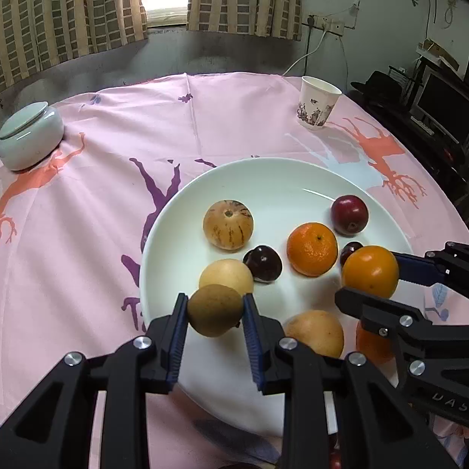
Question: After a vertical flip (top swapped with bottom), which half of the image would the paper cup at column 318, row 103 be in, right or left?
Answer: right

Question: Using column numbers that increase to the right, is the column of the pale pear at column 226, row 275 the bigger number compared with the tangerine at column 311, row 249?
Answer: no

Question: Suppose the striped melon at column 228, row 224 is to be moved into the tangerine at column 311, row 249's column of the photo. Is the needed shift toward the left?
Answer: no

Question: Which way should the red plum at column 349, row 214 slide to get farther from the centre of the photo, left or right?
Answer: right

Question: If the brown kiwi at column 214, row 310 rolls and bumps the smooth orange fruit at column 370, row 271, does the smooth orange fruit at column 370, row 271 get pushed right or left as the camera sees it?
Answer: right

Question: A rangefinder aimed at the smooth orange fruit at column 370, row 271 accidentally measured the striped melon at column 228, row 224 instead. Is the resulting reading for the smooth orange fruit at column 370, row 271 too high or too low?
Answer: too high

